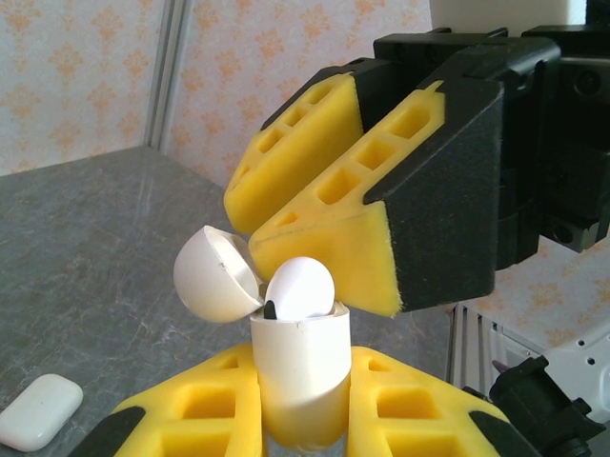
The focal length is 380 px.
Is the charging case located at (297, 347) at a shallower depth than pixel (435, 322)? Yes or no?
yes

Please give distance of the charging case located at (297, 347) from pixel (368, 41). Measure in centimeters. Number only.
64.8

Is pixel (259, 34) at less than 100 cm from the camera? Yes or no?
yes

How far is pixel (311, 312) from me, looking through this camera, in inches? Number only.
3.0

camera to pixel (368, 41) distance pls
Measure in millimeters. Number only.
615

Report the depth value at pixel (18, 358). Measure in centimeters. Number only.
34.9

